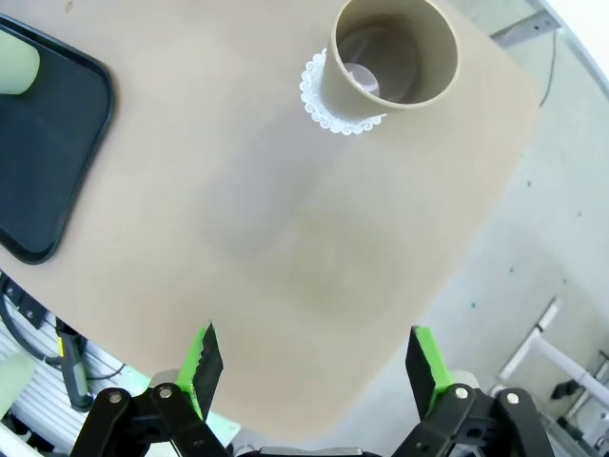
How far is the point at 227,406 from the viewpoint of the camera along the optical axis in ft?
1.353

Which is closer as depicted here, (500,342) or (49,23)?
(49,23)

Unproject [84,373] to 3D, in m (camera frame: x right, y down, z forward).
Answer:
(-0.411, 0.246, 0.515)

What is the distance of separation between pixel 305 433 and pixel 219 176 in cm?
35.9

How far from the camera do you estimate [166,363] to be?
39.4 centimetres

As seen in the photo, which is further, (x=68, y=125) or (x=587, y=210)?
(x=587, y=210)

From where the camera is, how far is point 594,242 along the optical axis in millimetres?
1352

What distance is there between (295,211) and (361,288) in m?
0.115

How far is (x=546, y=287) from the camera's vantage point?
1374mm

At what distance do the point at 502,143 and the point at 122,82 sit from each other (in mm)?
452

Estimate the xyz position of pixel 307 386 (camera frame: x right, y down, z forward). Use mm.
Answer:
(2, 185, 415)

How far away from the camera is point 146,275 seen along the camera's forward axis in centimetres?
36.8

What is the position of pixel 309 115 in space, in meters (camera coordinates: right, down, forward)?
(0.004, -0.130, 0.344)

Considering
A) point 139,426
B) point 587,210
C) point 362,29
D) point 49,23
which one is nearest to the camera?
point 139,426

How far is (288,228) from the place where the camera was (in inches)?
14.54

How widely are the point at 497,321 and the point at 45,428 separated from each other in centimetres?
170.8

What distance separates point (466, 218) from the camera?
384 mm

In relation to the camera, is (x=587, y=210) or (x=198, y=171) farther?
(x=587, y=210)

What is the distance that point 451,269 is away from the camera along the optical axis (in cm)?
39.7

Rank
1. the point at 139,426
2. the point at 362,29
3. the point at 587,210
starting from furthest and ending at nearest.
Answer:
the point at 587,210
the point at 362,29
the point at 139,426

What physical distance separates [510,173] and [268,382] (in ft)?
1.318

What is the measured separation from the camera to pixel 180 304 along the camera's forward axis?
0.378 meters

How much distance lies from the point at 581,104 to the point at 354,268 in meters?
1.658
